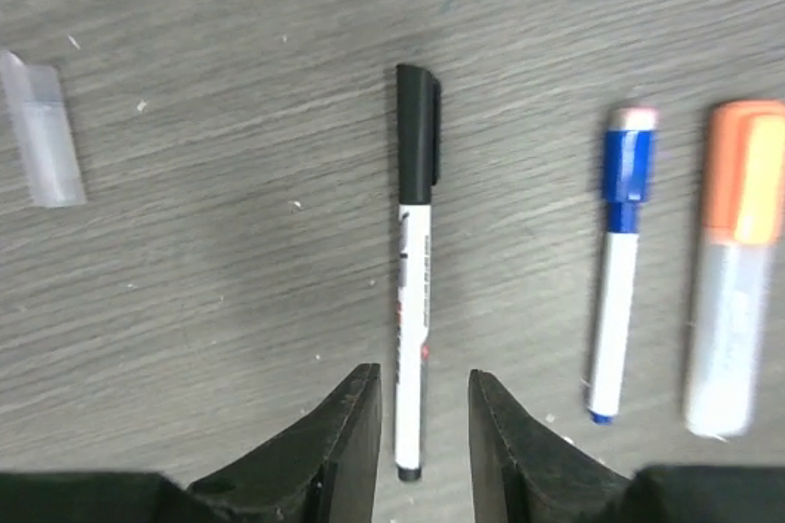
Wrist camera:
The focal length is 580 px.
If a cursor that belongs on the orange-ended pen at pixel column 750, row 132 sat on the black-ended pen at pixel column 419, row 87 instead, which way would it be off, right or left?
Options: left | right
left
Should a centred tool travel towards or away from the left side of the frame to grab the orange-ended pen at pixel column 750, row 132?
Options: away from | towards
away from
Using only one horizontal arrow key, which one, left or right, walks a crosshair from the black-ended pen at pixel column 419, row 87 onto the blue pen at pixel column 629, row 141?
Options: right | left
right
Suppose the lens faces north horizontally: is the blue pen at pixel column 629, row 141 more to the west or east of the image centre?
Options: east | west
east
